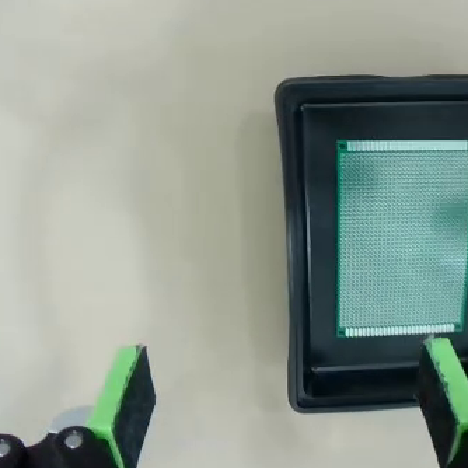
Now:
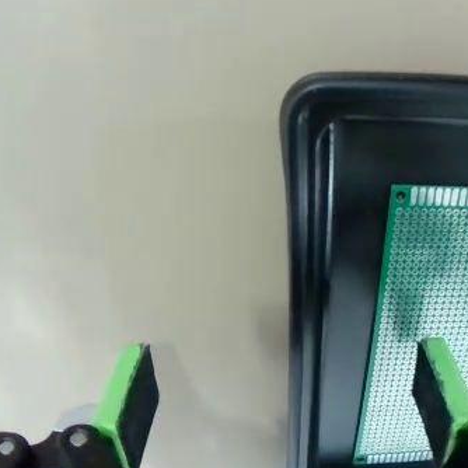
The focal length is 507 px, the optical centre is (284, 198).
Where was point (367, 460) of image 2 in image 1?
[346, 333]
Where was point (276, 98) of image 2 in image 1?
[273, 98]
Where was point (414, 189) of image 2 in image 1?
[349, 142]
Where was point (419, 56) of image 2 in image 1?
[346, 72]
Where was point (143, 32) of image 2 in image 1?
[204, 67]
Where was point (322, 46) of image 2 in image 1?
[295, 70]
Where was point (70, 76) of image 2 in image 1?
[165, 90]
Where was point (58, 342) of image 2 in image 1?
[144, 255]
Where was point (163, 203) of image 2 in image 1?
[214, 158]
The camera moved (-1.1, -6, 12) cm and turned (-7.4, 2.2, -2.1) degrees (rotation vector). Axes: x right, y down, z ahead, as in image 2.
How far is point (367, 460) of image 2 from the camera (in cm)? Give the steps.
Same point in image 1: (346, 333)
Lens distortion: too large to triangulate
Estimated depth: about 18.9 cm
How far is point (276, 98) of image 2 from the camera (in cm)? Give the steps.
Same point in image 1: (273, 98)
Lens distortion: small
Corrected for the turn = (273, 98) rotated by (7.4, -2.2, 2.1) degrees = (258, 27)
Parallax in y = 27 - 98 = -71 px
Pixels from centre = 27 - 198 = -171 px
Depth = (focal length * move down - pixels from centre * move ahead) / parallax = (507 * (-6) - (-171) * 12) / (-71) = (-3042 - (-2052)) / (-71) = -990 / (-71) = 13.9 cm
